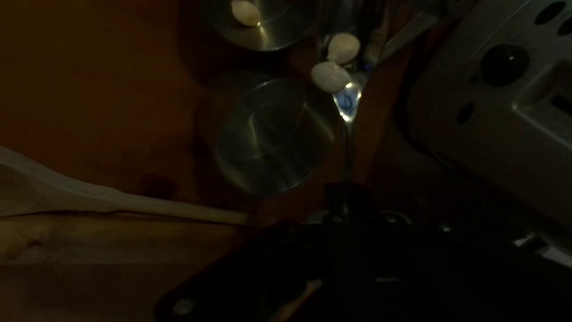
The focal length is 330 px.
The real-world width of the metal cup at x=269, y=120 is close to 9 centimeters.
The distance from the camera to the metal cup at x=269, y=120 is 21 centimeters.
